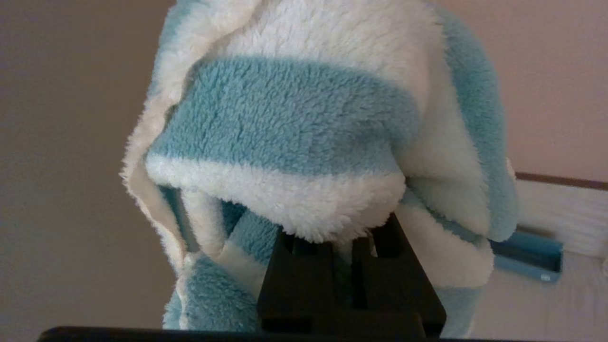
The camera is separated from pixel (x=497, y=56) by 0.410 m.
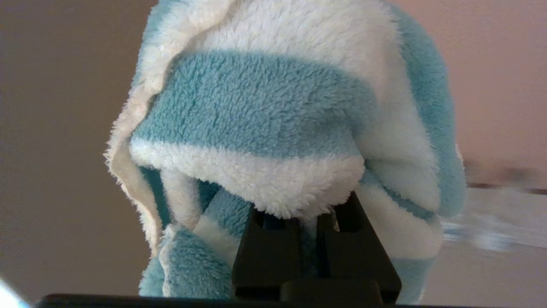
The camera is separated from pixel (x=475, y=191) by 0.596 m.
